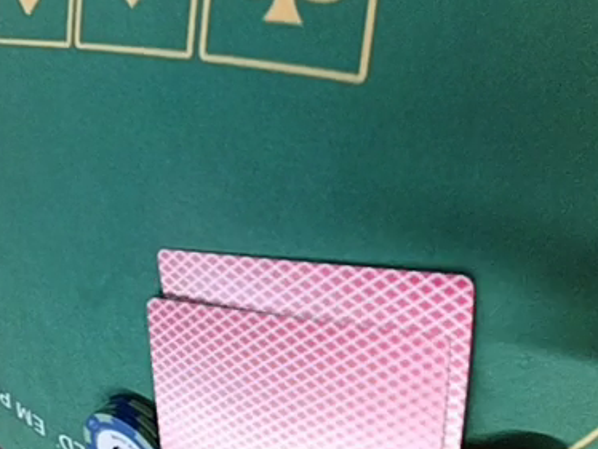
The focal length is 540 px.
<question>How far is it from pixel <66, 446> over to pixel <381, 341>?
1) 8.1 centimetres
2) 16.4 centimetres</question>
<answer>2) 16.4 centimetres</answer>
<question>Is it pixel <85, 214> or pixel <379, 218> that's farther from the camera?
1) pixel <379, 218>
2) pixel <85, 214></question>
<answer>2) pixel <85, 214></answer>
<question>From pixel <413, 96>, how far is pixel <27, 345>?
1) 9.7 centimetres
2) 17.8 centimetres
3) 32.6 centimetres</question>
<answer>2) 17.8 centimetres</answer>
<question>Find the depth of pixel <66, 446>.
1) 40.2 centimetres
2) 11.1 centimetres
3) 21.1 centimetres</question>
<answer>3) 21.1 centimetres</answer>
